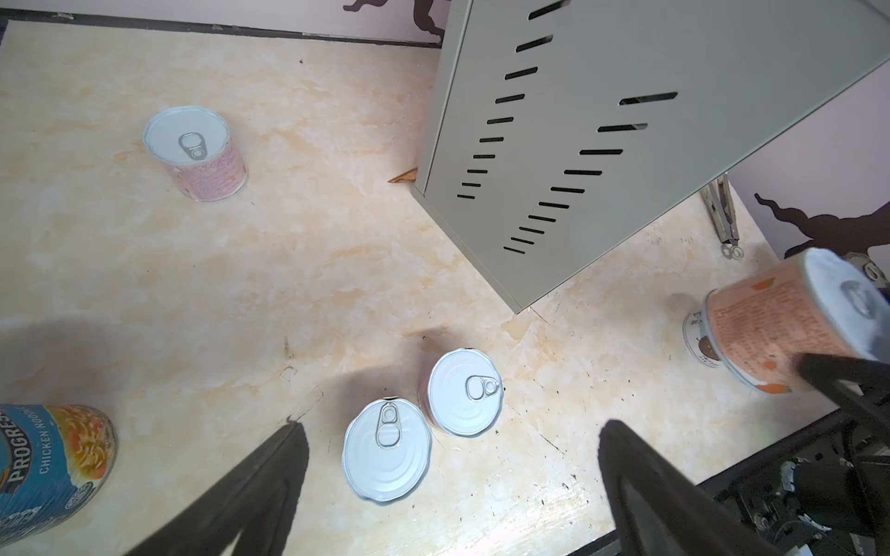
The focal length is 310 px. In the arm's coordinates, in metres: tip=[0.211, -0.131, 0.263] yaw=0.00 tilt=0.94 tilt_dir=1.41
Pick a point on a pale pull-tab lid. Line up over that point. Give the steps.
Pale pull-tab lid: pixel (387, 435)
Going straight down, the gripper lands at: (399, 434)
Error right in the picture ≈ -0.010 m
Error up in the picture ≈ -0.001 m
Picture right, in the arm's axes = (cos(yaw), sin(yaw)) = (cos(0.00), sin(0.00)) = (1.000, 0.000)
Picture up, in the arm's axes = (-sin(yaw), cos(yaw)) = (0.000, 1.000)
Move = error right · picture right + error up · picture up = -0.010 · (1.000, 0.000) + (-0.001) · (0.000, 1.000) = (-0.010, -0.001) m
Goal = tip + move = (0.211, -0.131) + (-0.010, -0.001) = (0.201, -0.132) m
Length of the move = √((-0.010)² + (-0.001)²) = 0.010 m
Lined up to begin with (within 0.02 m)? 0.010 < 0.02, so yes
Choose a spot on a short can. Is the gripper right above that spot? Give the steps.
Short can: pixel (187, 137)
Going straight down, the gripper lands at: (399, 434)
Error right in the picture ≈ -0.234 m
Error up in the picture ≈ 0.257 m
Picture right, in the arm's axes = (cos(yaw), sin(yaw)) = (cos(0.00), sin(0.00)) = (1.000, 0.000)
Picture up, in the arm's axes = (-sin(yaw), cos(yaw)) = (0.000, 1.000)
Move = error right · picture right + error up · picture up = -0.234 · (1.000, 0.000) + 0.257 · (0.000, 1.000) = (-0.234, 0.257) m
Goal = tip + move = (0.211, -0.131) + (-0.234, 0.257) = (-0.023, 0.126) m
Length of the move = √((-0.234)² + 0.257²) = 0.348 m
Lined up (within 0.02 m)? 0.348 ≥ 0.02, so no
